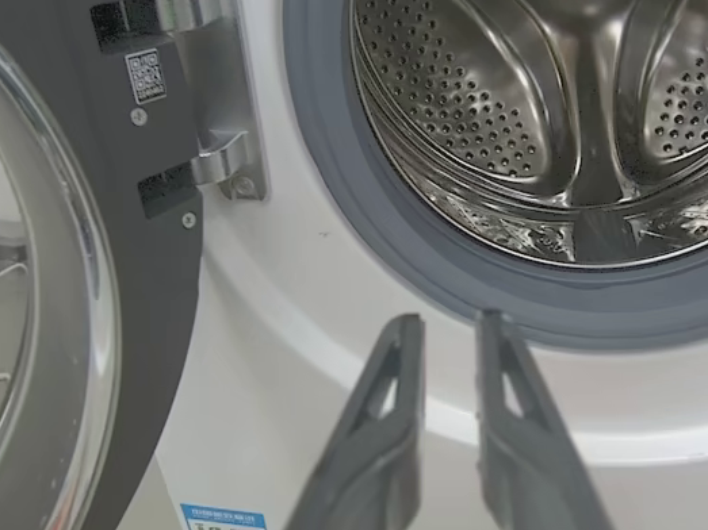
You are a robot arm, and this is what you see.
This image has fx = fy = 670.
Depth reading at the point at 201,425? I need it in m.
Approximately 0.493 metres.
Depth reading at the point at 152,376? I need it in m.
Approximately 0.353 metres.
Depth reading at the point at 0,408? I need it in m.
Approximately 0.299 metres.
